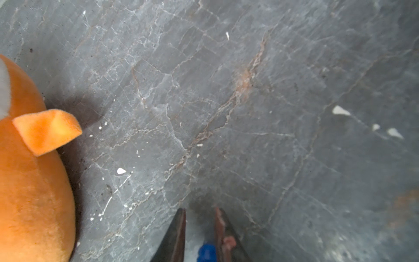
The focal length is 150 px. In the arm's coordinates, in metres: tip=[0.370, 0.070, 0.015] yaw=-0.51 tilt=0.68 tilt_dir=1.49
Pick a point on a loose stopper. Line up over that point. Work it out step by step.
Loose stopper: at (206, 253)
Where the gripper would land: (205, 211)
Offset right in the picture ≈ 0.001 m
Offset up in the picture ≈ -0.021 m
Picture right, in the arm's axes = (cos(yaw), sin(yaw)) = (cos(-0.51), sin(-0.51)) = (0.873, -0.488)
Picture up, in the arm's axes = (-sin(yaw), cos(yaw)) = (0.488, 0.873)
Move = offset right · picture right + offset up · picture up = 0.001 · (0.873, -0.488) + (-0.021) · (0.488, 0.873) = (-0.009, -0.019) m
New position = tip + move = (0.370, 0.070) + (-0.009, -0.019) = (0.361, 0.051) m
Distance to move = √((-0.009)² + (-0.019)²) = 0.021 m
Lined up already (within 0.02 m)? 0.021 ≥ 0.02, so no
